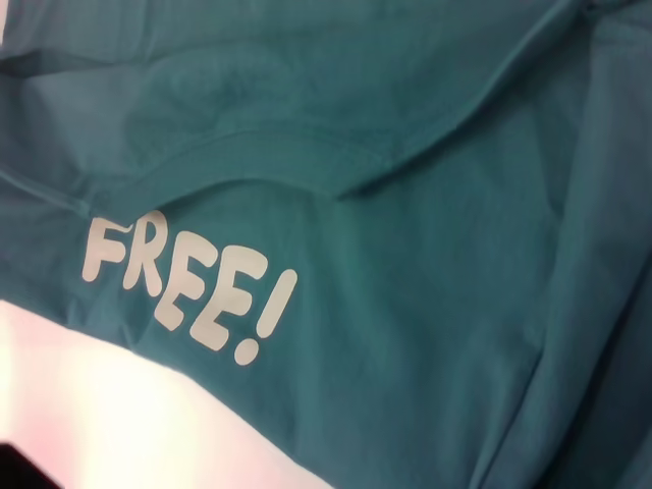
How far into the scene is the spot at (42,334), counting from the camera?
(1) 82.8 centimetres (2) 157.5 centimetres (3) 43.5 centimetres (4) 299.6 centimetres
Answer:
3
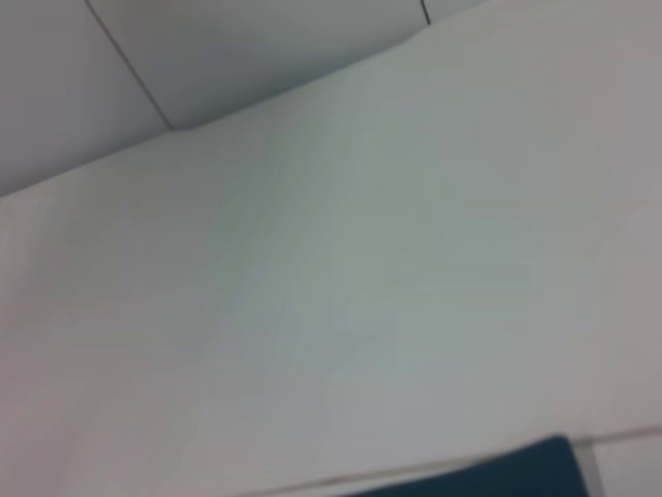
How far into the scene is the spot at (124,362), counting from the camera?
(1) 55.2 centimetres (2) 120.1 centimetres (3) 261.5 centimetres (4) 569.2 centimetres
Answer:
1
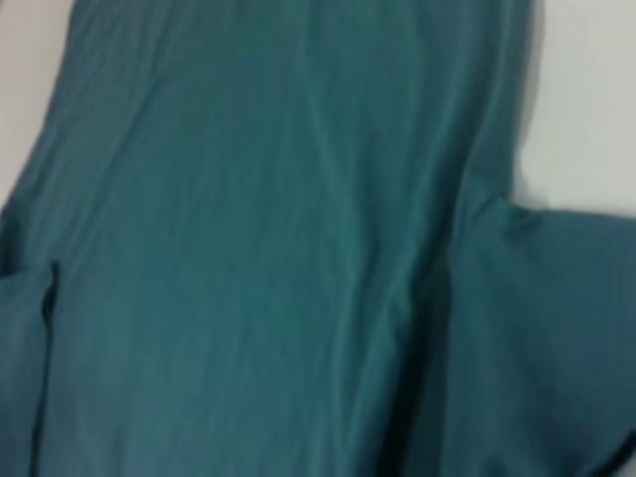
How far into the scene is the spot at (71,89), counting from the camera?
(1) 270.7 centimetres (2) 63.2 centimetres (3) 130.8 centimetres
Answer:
2
